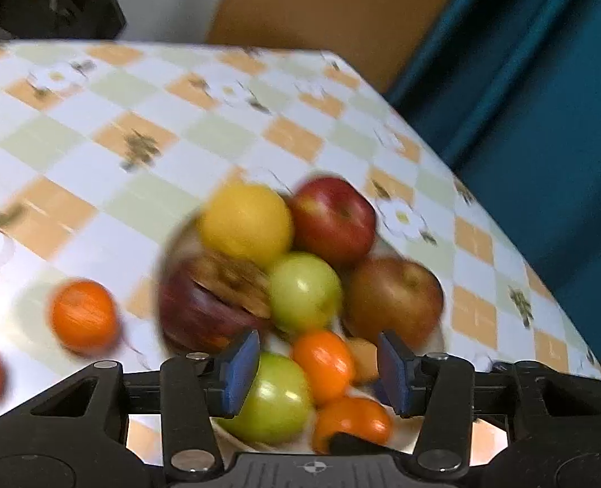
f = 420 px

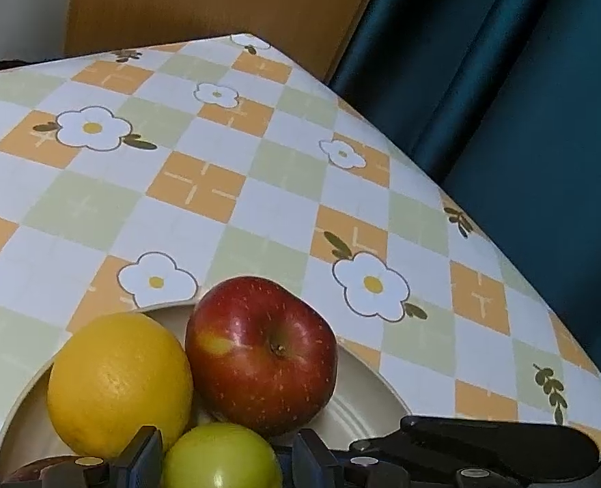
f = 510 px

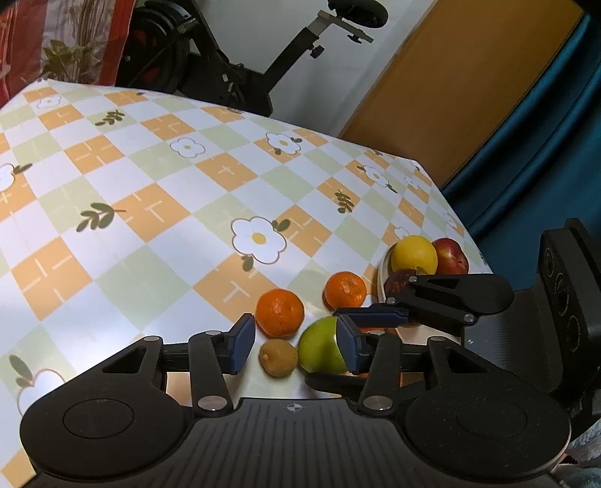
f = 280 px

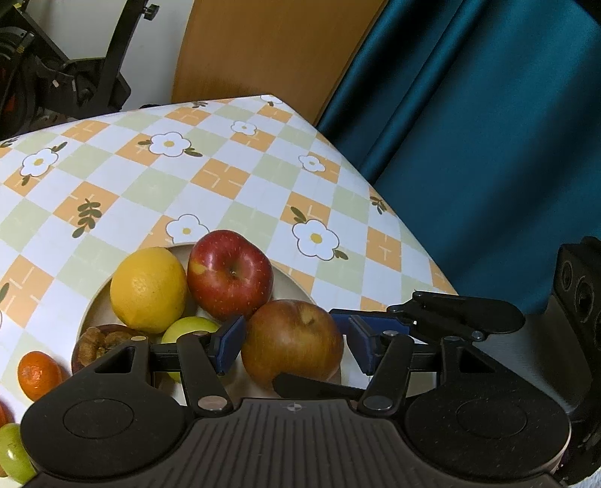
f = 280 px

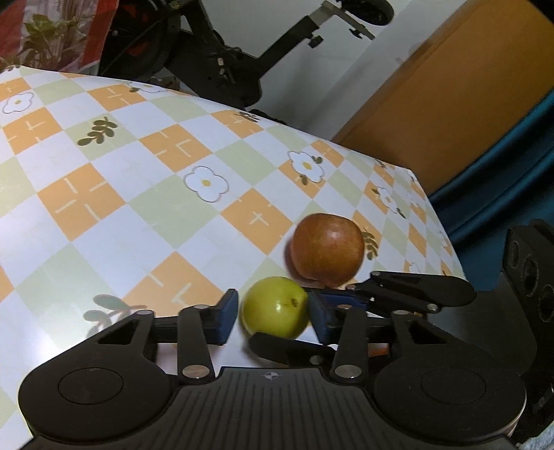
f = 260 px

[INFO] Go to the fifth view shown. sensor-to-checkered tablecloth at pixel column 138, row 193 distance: 18.1 cm
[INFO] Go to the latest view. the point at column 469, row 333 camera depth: 10.8 cm
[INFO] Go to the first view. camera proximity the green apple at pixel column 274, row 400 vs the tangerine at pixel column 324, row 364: the green apple
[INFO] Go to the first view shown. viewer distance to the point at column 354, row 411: 19.5 cm
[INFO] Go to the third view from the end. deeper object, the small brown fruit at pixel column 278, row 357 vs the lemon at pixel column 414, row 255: the lemon
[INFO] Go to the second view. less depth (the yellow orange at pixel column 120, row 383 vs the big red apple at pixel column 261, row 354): the yellow orange
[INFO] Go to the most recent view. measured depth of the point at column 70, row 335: 10.9 cm
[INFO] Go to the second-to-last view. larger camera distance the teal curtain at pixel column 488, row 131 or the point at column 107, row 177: the teal curtain at pixel column 488, row 131
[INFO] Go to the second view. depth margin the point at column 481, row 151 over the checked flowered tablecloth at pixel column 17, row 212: 22.1 cm
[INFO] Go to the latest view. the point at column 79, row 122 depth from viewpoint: 17.7 cm
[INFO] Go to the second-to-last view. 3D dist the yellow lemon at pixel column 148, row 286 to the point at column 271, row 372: 8.9 cm
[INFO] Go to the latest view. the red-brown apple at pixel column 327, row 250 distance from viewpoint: 18.9 cm
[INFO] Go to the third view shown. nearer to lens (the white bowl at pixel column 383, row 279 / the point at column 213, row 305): the point at column 213, row 305
